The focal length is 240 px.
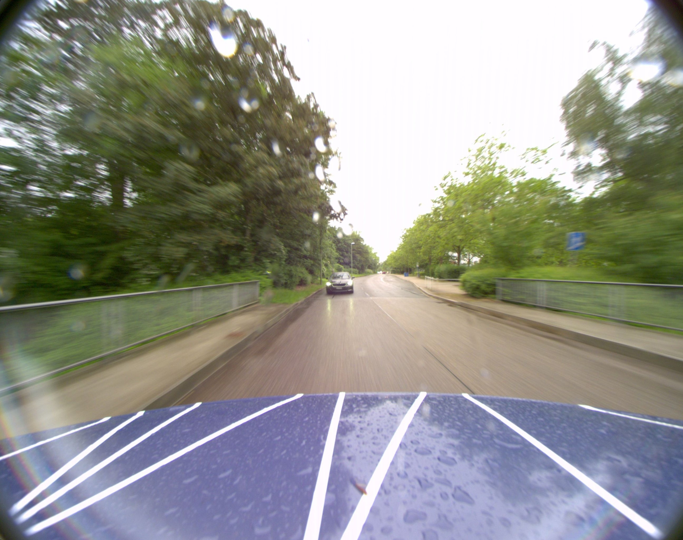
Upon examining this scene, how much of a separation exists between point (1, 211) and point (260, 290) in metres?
13.6

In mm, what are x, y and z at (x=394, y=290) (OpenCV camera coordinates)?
(4959, 1694, 22864)

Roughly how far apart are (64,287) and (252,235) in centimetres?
838

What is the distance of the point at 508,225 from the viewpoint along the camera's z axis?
9.39 metres

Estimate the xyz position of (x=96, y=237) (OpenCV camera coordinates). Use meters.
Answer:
(-14.18, -2.02, 13.77)

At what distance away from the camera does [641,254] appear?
826cm

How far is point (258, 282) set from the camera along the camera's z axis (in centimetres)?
1136

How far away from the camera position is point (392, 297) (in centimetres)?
1654

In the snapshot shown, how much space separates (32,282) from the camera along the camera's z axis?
943 centimetres

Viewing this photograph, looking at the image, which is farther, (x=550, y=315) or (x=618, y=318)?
(x=550, y=315)

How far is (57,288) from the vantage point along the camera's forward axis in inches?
411

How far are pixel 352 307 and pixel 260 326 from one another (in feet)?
19.9

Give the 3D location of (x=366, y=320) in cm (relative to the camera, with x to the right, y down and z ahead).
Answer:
(86, 176, 877)

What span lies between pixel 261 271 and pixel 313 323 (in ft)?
18.4

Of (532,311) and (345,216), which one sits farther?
(345,216)

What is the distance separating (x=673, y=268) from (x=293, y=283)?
1640 centimetres

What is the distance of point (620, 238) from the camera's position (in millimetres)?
7950

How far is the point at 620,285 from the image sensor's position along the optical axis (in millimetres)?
7699

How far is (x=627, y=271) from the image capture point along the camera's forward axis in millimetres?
8748

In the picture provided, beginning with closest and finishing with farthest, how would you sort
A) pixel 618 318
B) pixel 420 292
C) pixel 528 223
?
1. pixel 618 318
2. pixel 528 223
3. pixel 420 292

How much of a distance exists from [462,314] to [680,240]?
7.01 metres

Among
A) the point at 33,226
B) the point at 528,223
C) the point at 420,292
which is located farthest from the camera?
the point at 420,292

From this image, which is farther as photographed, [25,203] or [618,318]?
[25,203]
